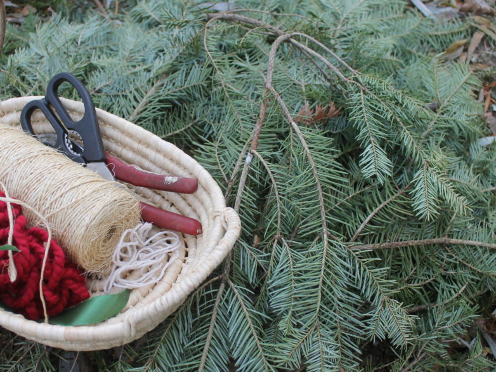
In the real scene, the white string seen at [141, 258] and the green satin ribbon seen at [66, 317] are separated by 5 inches, point to point.
Taking depth into account, the red knitted yarn seen at [26, 261] and the jute twine seen at [59, 193] are 3 inches apart.
